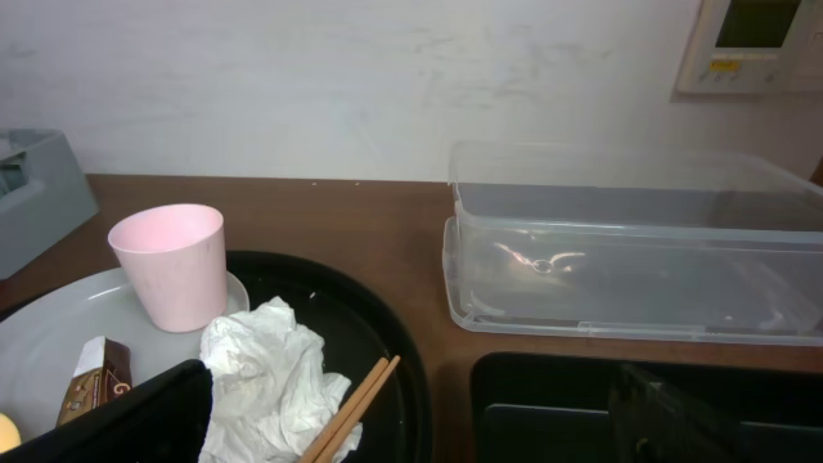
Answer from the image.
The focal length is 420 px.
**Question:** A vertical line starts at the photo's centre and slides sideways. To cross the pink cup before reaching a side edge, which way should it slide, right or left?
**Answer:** left

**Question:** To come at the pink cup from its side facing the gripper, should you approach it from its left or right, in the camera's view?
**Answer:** right

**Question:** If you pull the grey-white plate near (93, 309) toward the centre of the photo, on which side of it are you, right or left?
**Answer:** right

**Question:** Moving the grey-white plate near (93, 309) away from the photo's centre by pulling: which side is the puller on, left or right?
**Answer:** left

